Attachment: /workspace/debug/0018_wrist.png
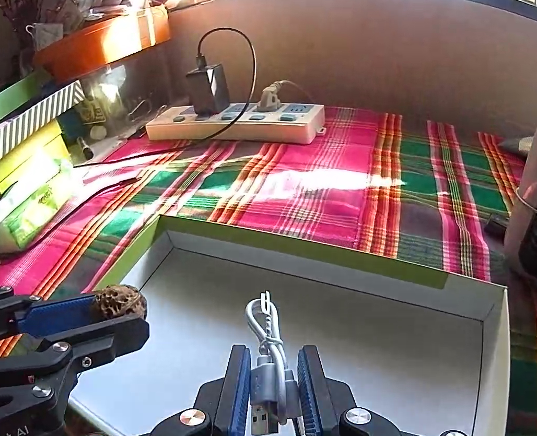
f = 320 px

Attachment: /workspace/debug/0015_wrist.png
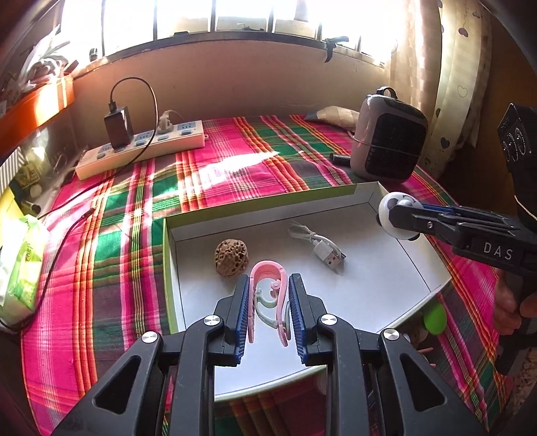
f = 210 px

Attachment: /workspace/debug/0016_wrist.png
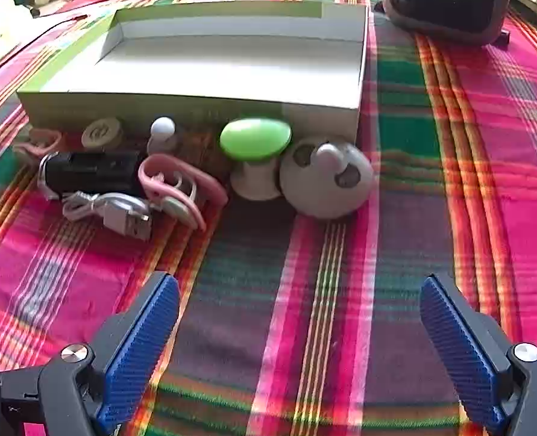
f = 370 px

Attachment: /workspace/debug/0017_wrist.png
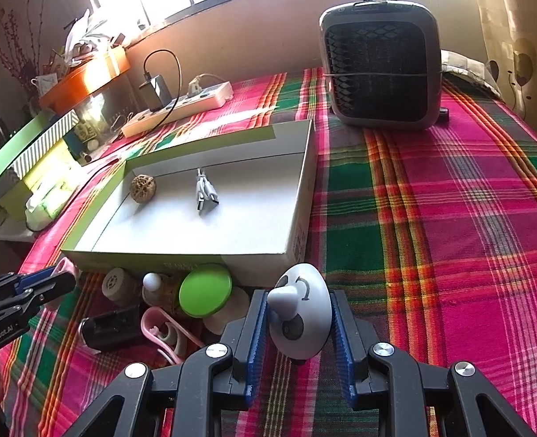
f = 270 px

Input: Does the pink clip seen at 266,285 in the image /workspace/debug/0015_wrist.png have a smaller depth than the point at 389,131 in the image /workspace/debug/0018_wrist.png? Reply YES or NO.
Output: YES.
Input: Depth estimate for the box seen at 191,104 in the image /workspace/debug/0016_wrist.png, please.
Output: About 18.6 centimetres.
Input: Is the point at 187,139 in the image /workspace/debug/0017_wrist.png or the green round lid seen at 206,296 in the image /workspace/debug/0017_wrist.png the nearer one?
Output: The green round lid seen at 206,296 in the image /workspace/debug/0017_wrist.png.
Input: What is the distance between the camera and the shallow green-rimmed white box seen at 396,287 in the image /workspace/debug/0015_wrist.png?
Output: About 17.1 centimetres.
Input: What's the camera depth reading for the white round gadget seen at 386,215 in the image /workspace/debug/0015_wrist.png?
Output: About 15.5 centimetres.
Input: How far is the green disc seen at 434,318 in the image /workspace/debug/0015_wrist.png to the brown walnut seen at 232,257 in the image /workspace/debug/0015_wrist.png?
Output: About 18.0 centimetres.
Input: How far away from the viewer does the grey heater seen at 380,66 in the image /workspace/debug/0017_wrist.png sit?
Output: About 20.2 centimetres.
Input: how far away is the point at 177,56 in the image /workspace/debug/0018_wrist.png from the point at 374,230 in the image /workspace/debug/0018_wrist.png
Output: About 54.4 centimetres.
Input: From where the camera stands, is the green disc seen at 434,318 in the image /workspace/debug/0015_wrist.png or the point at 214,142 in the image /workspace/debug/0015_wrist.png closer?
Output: The green disc seen at 434,318 in the image /workspace/debug/0015_wrist.png.
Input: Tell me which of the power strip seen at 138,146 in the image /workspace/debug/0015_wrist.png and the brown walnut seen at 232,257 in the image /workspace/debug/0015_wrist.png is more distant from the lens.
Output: The power strip.
